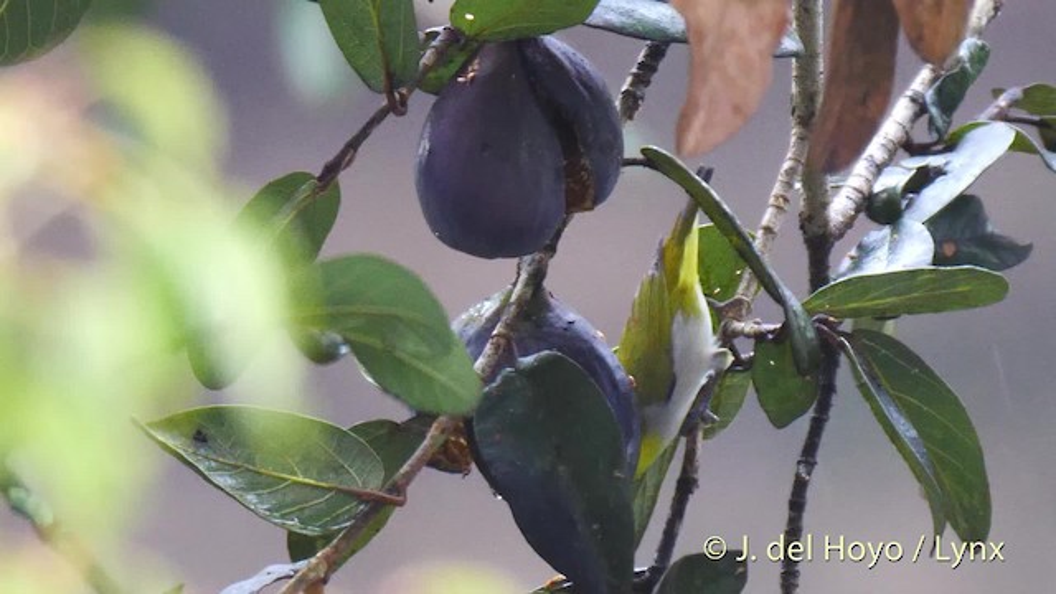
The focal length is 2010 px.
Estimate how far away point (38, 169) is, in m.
0.604
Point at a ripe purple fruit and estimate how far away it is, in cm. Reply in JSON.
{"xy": [517, 147], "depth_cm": 56.7}
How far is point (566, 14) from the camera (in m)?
0.531
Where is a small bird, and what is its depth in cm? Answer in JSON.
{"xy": [670, 339], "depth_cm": 64.8}
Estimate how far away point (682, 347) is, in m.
0.646
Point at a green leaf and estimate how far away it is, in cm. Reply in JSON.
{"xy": [274, 462], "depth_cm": 58.0}
